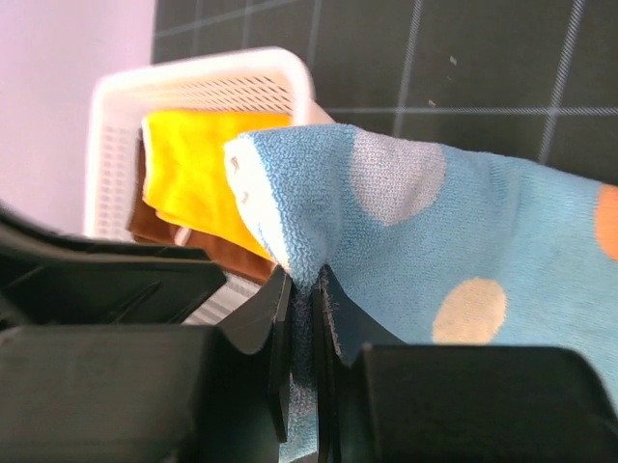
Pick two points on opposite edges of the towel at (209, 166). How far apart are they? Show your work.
Real size ~ 12.3 cm
Opposite edges: (201, 231), (217, 113)
Apparent size = sqrt((217 - 201)**2 + (231 - 113)**2) = 119 px
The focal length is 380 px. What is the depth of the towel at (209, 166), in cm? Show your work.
Depth = focal length * real size / apparent size = 380 * 12.3 / 119 = 39.3 cm
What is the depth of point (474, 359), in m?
0.033
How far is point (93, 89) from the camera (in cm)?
56.5
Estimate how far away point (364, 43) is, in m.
0.312
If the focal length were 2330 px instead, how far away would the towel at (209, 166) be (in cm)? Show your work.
Depth = focal length * real size / apparent size = 2330 * 12.3 / 119 = 240.8 cm
